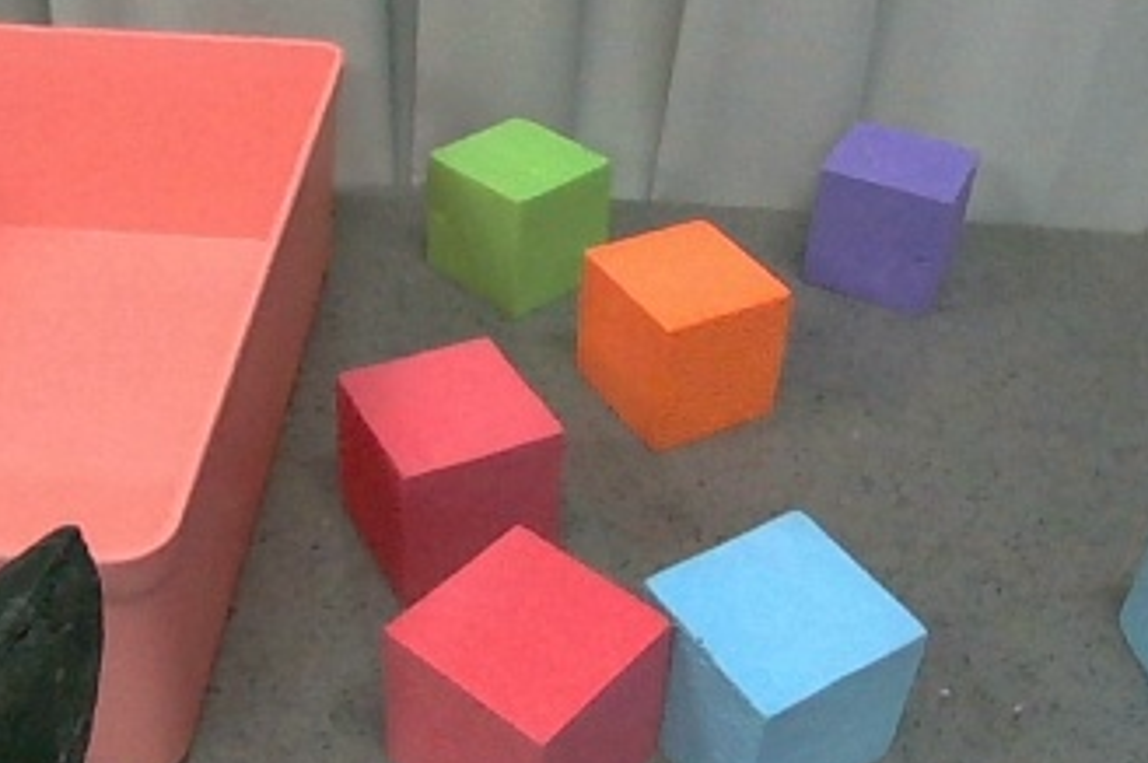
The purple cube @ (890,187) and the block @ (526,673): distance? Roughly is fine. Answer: Measured point to point, the purple cube @ (890,187) and the block @ (526,673) are 34 cm apart.
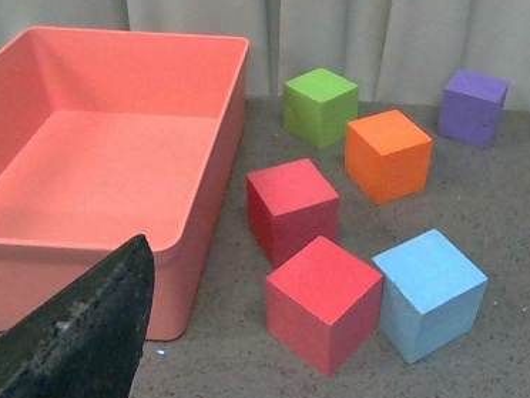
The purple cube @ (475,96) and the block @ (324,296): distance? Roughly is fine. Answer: Measured point to point, the purple cube @ (475,96) and the block @ (324,296) are 34 cm apart.
